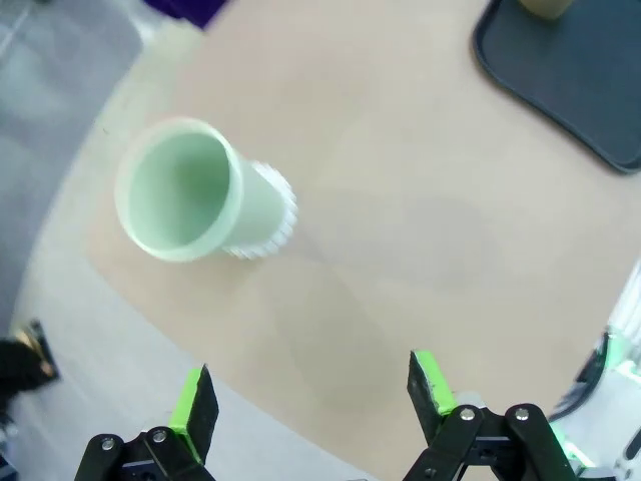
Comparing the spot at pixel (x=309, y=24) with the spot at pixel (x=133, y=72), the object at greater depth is the spot at pixel (x=133, y=72).
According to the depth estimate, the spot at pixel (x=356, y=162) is 13in from the camera.
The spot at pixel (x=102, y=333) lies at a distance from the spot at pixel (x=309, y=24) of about 56in.
